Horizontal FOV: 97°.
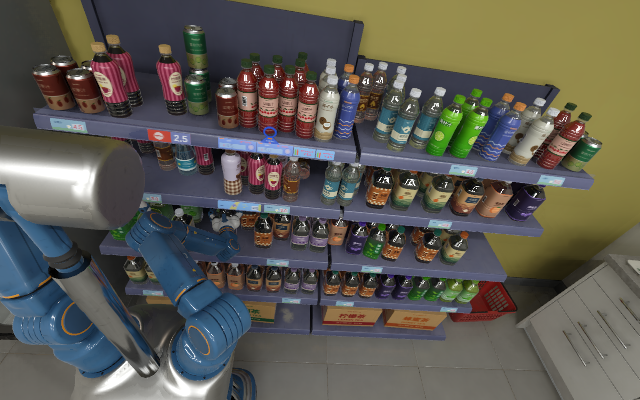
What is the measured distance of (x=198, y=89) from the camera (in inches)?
36.46

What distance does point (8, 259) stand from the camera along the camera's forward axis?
1.772ft

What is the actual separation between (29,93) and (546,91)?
6.670ft

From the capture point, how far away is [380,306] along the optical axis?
64.01 inches

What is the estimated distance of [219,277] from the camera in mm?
1465

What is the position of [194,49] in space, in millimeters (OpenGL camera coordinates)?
(-406, 486, -923)

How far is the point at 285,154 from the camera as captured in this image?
3.148 feet

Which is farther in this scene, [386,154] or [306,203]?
[306,203]

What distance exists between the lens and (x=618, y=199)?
1802mm

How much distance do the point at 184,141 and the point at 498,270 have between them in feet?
5.087

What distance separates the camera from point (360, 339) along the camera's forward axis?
1.937 metres

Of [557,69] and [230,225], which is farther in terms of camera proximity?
[557,69]

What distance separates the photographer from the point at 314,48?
113.5 cm

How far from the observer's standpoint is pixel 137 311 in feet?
2.693

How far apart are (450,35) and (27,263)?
4.865 feet

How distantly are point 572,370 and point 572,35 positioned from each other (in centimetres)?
186.9

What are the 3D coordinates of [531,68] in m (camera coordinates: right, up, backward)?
(0.925, 0.575, -1.249)

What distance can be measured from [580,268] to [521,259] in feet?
1.783

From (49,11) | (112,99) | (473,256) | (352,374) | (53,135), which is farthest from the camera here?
(352,374)

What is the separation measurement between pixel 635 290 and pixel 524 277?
39.71 inches

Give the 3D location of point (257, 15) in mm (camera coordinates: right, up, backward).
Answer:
(-231, 682, -1056)

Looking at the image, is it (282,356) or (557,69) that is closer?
(557,69)

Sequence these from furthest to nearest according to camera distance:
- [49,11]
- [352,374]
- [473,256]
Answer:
[352,374] → [473,256] → [49,11]
